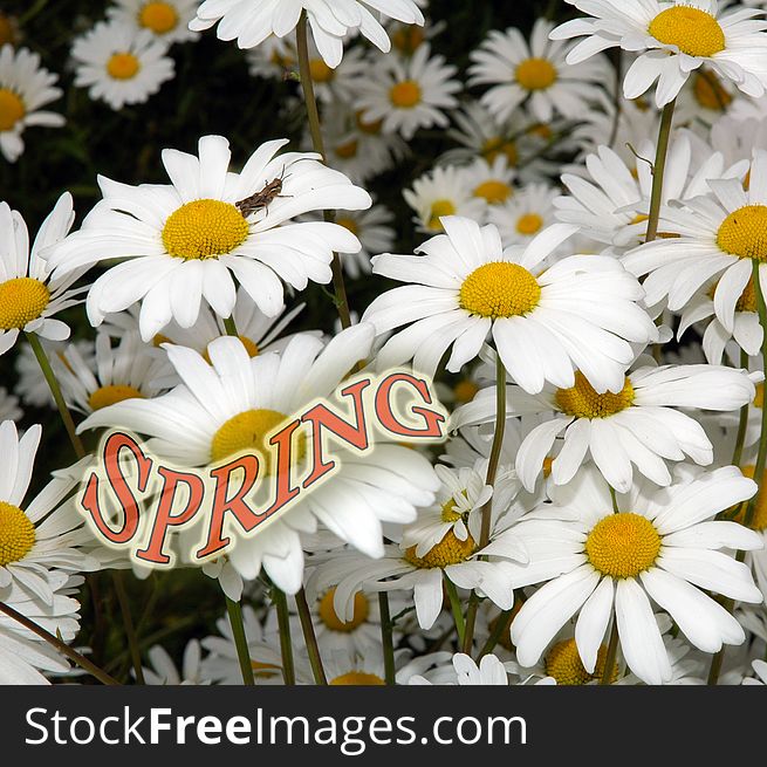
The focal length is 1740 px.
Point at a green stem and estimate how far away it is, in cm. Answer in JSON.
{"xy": [321, 151], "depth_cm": 35.4}
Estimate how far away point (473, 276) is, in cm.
33.3
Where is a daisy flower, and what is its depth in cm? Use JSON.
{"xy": [255, 412], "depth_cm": 30.5}
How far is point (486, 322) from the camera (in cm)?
32.6
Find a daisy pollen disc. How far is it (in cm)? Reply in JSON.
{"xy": [204, 230], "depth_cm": 32.5}
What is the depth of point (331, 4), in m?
0.343
